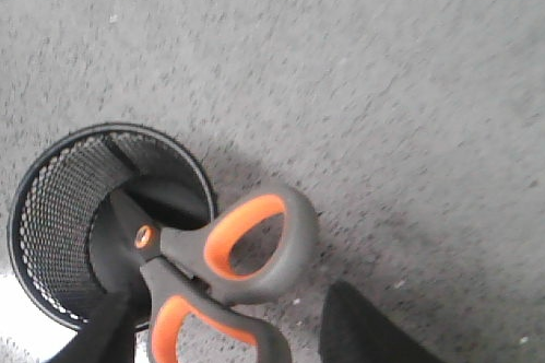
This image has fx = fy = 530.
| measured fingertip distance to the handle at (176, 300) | 67 millimeters. |
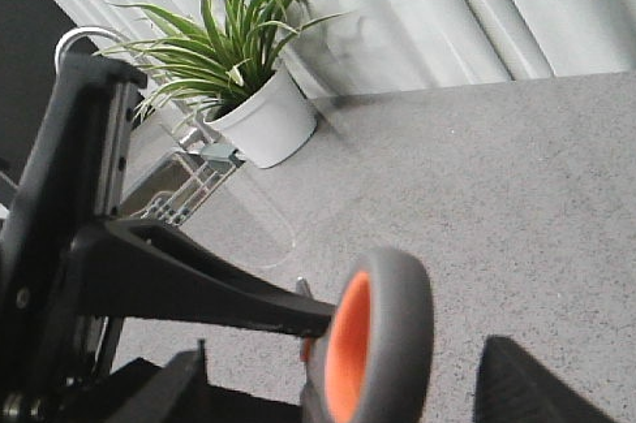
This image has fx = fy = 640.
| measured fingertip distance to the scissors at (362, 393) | 8 millimeters. |
